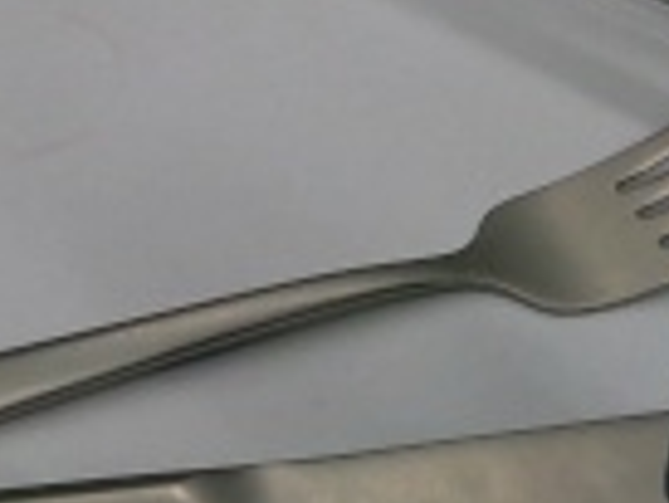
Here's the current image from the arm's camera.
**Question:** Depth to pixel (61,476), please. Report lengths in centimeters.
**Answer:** Around 14.7 centimeters.

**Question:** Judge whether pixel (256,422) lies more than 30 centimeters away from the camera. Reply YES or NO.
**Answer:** NO.

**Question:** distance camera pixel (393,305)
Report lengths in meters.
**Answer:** Around 0.170 meters.

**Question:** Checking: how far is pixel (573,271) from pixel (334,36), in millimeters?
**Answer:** Around 63 millimeters.

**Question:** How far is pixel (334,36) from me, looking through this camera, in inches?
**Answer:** Around 8.1 inches.

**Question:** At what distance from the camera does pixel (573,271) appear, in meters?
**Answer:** Around 0.175 meters.

